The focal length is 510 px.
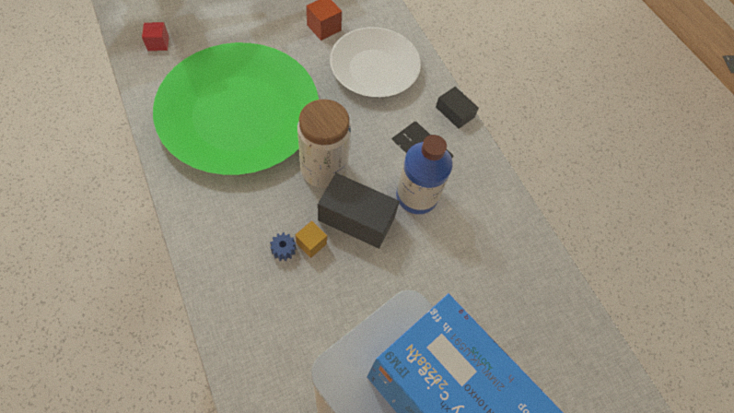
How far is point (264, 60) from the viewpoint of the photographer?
0.819m

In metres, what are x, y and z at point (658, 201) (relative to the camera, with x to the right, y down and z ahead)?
(0.934, -0.016, 1.652)

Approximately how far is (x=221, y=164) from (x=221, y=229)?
0.096 metres

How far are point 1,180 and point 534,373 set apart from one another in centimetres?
160.1

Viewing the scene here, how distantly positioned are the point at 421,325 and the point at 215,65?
0.638 m

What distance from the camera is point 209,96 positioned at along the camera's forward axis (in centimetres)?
79.4

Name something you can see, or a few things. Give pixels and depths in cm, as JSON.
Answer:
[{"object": "cube", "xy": [310, 239], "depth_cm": 67.0}, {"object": "plate", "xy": [375, 62], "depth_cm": 85.0}, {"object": "jar", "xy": [323, 141], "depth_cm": 63.2}]

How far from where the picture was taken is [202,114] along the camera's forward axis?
0.777 m

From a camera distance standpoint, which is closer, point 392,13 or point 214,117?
point 214,117

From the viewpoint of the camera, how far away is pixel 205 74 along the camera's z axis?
0.805 meters

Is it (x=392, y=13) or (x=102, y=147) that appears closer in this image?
(x=392, y=13)

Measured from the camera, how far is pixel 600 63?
190.5 centimetres

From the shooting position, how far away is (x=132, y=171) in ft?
5.102

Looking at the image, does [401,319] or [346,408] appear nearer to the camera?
[346,408]

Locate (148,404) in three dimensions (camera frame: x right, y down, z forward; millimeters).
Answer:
(-551, 499, 1265)

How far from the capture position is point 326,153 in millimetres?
652

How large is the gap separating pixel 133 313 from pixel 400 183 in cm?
99.8

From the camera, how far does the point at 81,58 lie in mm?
1736
